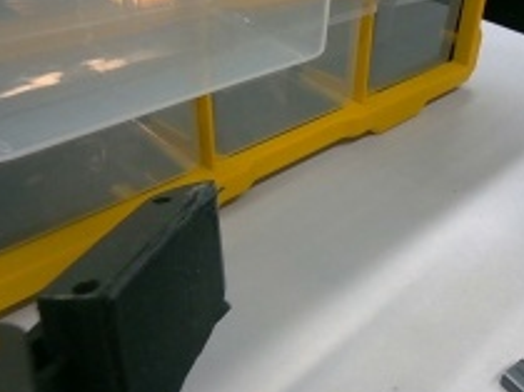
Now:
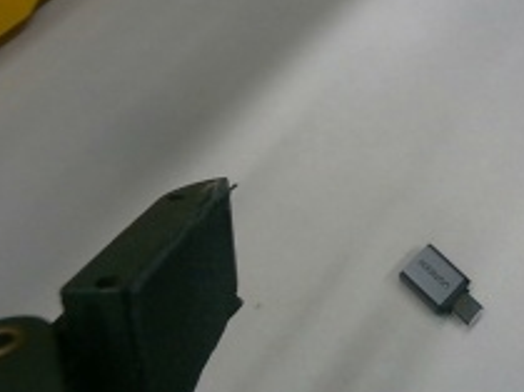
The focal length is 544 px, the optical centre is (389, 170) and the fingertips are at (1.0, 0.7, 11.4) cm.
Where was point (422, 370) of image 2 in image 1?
out of view
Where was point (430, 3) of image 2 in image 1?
[508, 216]
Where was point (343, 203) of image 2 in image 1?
[454, 328]
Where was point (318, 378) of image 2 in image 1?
out of view
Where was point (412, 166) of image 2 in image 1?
[504, 310]
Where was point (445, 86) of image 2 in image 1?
out of view
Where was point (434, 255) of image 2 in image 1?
out of view
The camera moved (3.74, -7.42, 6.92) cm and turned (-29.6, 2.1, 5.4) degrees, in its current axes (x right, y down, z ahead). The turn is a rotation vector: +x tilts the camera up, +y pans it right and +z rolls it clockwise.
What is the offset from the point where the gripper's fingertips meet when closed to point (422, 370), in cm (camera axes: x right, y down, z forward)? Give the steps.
Same point in image 1: out of view, so can't triangulate
Estimated depth: about 16.4 cm
Right of the camera = (x - centre x) * depth / focal length = (422 - 389) * 16.4 / 544 = 1.0 cm
Down from the camera = (y - centre y) * depth / focal length = (370 - 170) * 16.4 / 544 = 6.0 cm
Offset = (right, down, depth) - fingertips = (1.0, 6.0, 16.4) - (1.0, 0.7, 11.4) = (0.0, 5.3, 5.0) cm
Would the fingertips close on that exact spot? no
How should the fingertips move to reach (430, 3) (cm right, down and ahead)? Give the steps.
Same point in image 1: (508, 216)
Lens distortion: small
With the camera's turn undone = (508, 216) rotated by (29.6, -2.1, -5.4) degrees = (488, -92)
Parallax in y = -92 - 3 = -95 px
Pixels from centre = -92 - 170 = -262 px
Depth = (focal length * move down - pixels from centre * move ahead) / parallax = (544 * (-7.42) - (-262) * 6.92) / (-95) = (-4036.48 - (-1813.04)) / (-95) = -2223.44 / (-95) = 23.4 cm
Right of the camera = (x - centre x) * depth / focal length = (430 - 389) * 23.4 / 544 = 1.8 cm
Down from the camera = (y - centre y) * depth / focal length = (3 - 170) * 23.4 / 544 = -7.2 cm
Offset = (right, down, depth) - fingertips = (1.8, -7.2, 23.4) - (1.0, 0.7, 11.4) = (0.8, -7.9, 12.0) cm
Would the fingertips close on that exact spot? no
